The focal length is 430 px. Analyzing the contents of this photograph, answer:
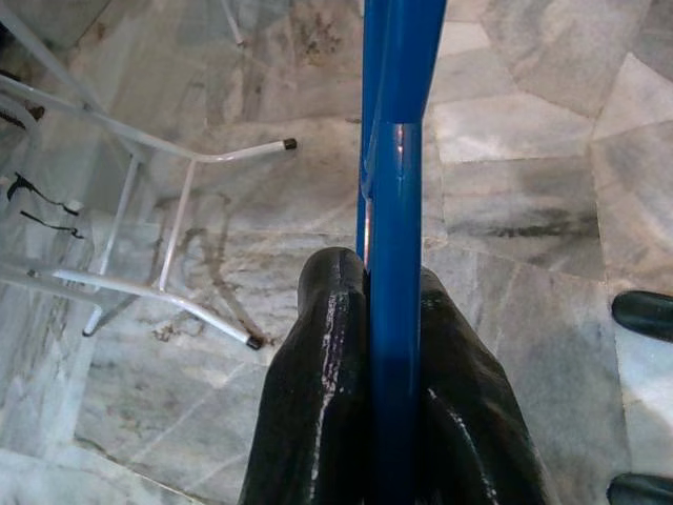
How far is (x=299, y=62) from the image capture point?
1.132 metres

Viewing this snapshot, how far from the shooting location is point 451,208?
85.5 cm

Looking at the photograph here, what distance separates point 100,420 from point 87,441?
2.39 inches

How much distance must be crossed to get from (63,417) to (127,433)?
25.1 centimetres

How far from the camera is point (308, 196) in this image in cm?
99.0

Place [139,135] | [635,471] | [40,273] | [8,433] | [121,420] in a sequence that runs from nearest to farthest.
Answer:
1. [635,471]
2. [40,273]
3. [139,135]
4. [121,420]
5. [8,433]

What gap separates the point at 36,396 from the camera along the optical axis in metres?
1.193

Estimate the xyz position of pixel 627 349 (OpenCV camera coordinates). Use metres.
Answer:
(0.461, 0.156, 0.671)

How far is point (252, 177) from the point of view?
108.1cm

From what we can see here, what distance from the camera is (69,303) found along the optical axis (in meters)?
1.242

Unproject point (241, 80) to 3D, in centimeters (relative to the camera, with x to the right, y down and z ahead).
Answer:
(-27.8, -48.9, 120.6)

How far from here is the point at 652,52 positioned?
80.4 cm

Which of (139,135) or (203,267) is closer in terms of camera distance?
(139,135)

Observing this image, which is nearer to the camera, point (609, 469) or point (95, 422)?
point (609, 469)

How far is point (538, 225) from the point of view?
0.783 meters

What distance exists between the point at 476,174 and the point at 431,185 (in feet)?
0.304

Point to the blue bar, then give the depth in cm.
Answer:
(394, 210), 6.1 cm

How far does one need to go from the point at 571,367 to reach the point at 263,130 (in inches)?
34.62
